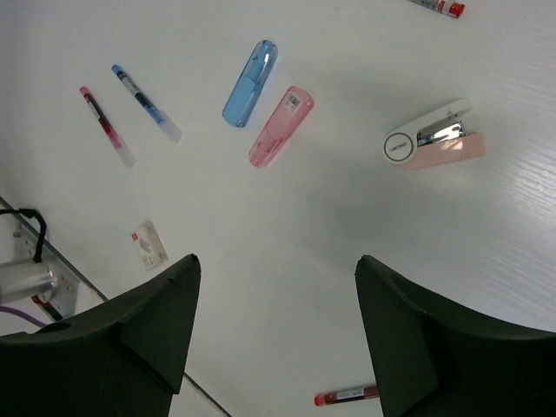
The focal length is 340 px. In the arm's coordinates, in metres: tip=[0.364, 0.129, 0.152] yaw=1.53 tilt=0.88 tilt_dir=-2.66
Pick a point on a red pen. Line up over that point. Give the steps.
Red pen: at (122, 151)
Where the gripper would land: (380, 217)
Error right in the image ≈ -0.339 m
Error up in the image ≈ 0.067 m
Image right, in the arm's axes = (cos(yaw), sin(yaw)) = (cos(1.53), sin(1.53)) = (0.041, 0.999)
Image up, in the arm's axes = (-sin(yaw), cos(yaw)) = (-0.999, 0.041)
Move = error right × image right + error up × image up = -0.339 × (0.041, 0.999) + 0.067 × (-0.999, 0.041) = (-0.081, -0.336) m
New position = tip + move = (0.364, 0.129) + (-0.081, -0.336) = (0.283, -0.207) m
Distance to move = √((-0.081)² + (-0.336)²) = 0.346 m
Lined up to begin with (within 0.02 m)? 0.346 ≥ 0.02, so no
